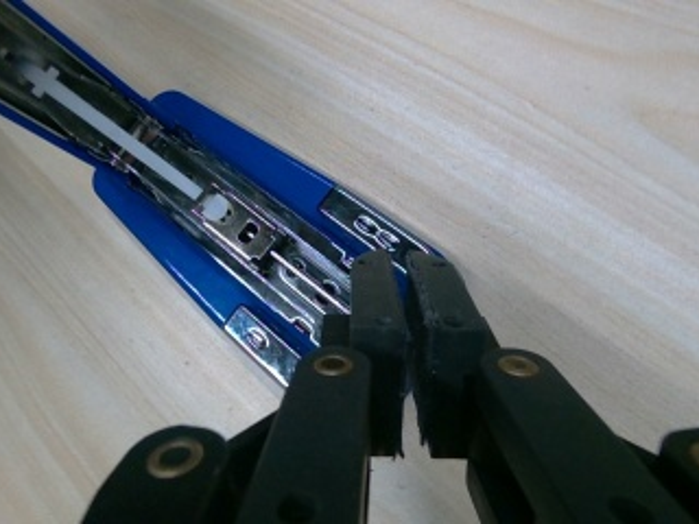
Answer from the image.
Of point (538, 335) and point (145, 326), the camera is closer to point (538, 335).
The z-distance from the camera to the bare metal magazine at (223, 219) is 15.3 centimetres.
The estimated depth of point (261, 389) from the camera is 14.5 centimetres.
